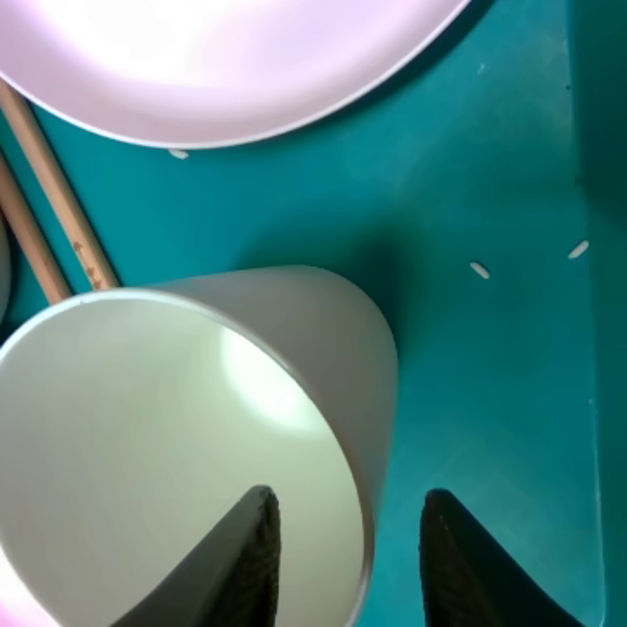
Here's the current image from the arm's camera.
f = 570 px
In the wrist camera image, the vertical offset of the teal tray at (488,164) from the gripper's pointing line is 4.4 cm up.
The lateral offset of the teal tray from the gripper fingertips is 3.7 cm to the right.
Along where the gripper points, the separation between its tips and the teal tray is 8.1 cm.
